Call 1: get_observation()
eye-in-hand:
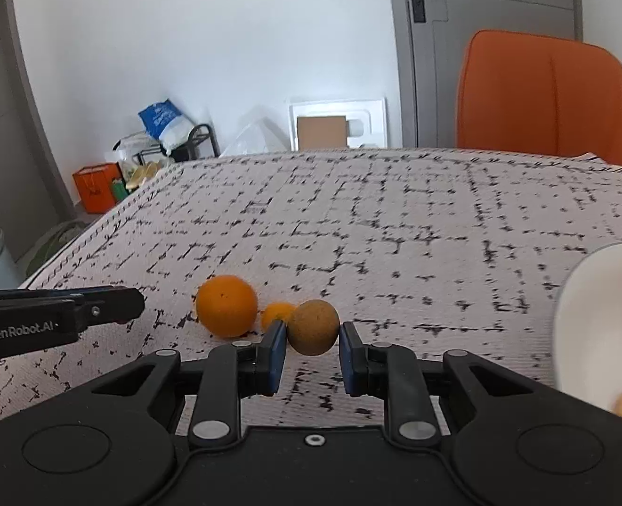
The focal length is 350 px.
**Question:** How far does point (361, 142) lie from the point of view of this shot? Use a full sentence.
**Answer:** The estimated depth of point (361, 142) from the camera is 159.8 centimeters.

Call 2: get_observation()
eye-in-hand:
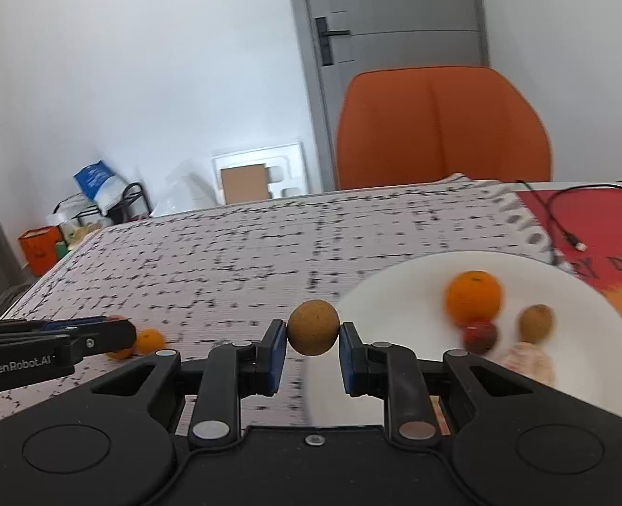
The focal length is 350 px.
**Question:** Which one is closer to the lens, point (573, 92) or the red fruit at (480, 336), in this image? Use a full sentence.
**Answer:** Out of point (573, 92) and the red fruit at (480, 336), closest to the camera is the red fruit at (480, 336).

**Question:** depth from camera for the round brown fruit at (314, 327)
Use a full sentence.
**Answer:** Measured from the camera, the round brown fruit at (314, 327) is 12.8 centimeters away.

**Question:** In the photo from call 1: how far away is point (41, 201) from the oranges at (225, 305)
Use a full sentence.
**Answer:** The actual distance between the oranges at (225, 305) and point (41, 201) is close to 277.5 centimeters.

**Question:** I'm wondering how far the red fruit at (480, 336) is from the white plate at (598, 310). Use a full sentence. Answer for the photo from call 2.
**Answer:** The Euclidean distance from the white plate at (598, 310) to the red fruit at (480, 336) measures 8.8 centimeters.

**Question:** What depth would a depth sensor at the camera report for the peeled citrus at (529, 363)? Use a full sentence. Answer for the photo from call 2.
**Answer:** Along the camera's viewing axis, the peeled citrus at (529, 363) is 17.2 centimeters out.

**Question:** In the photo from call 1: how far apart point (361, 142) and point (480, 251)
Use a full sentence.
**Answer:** A straight line from point (361, 142) to point (480, 251) would be 146.3 centimeters long.

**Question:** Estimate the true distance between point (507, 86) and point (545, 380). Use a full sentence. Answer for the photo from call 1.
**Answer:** Point (545, 380) lies at a distance from point (507, 86) of about 55.9 centimeters.

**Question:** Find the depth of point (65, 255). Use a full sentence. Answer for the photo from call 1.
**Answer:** Point (65, 255) lies at roughly 33.4 centimeters from the camera.

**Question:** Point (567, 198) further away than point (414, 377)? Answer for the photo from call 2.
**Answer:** Yes.

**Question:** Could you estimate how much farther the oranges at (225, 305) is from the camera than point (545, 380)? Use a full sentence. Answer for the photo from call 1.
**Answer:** The oranges at (225, 305) sits deeper in the scene than point (545, 380), by 5.1 centimeters.

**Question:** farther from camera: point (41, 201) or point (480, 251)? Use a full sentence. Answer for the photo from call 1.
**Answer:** Of point (41, 201) and point (480, 251), the more distant from the viewpoint is point (41, 201).

